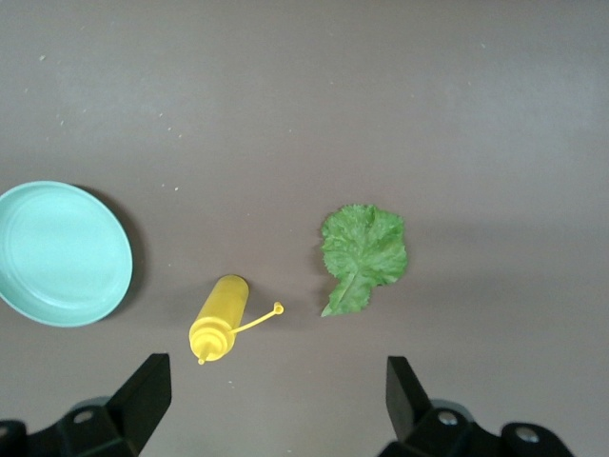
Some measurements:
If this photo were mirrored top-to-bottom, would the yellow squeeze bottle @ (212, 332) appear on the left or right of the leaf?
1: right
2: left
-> 2
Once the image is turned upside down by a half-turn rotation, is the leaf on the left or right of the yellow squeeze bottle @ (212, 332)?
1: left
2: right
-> 1
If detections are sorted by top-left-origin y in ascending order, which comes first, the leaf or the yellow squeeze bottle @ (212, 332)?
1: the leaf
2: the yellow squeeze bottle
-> 1
